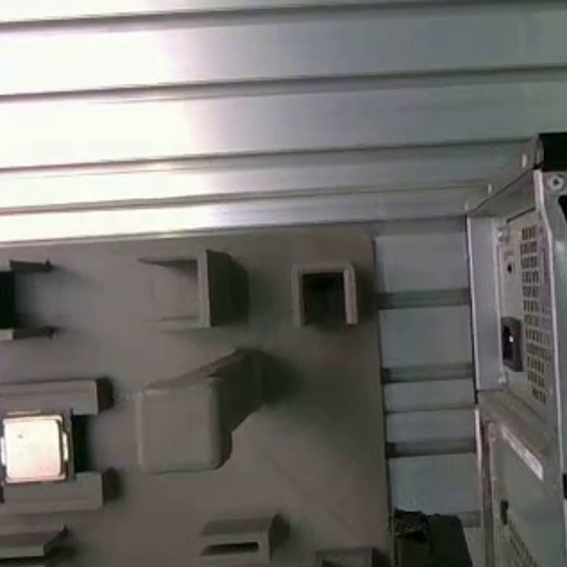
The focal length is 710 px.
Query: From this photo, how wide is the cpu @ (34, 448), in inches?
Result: The real width of the cpu @ (34, 448) is roughly 1.4 in.
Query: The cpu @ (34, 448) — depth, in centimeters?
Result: The range from the camera to the cpu @ (34, 448) is 35.6 cm.
